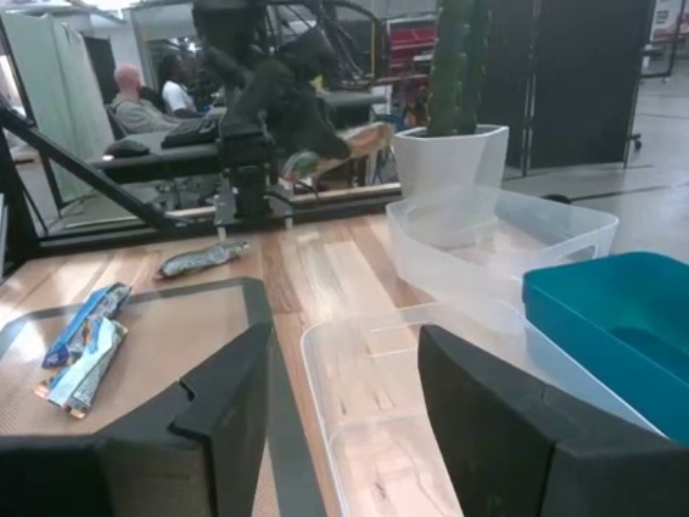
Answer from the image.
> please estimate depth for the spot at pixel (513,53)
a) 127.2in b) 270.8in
a) 127.2in
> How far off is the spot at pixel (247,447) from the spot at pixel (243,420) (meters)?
0.008m
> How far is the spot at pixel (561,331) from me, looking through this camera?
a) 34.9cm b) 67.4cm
a) 34.9cm
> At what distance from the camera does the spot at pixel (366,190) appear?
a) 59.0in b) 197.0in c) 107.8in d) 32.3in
d) 32.3in
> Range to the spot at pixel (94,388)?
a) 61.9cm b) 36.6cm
b) 36.6cm
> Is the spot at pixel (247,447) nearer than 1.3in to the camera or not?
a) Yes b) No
b) No
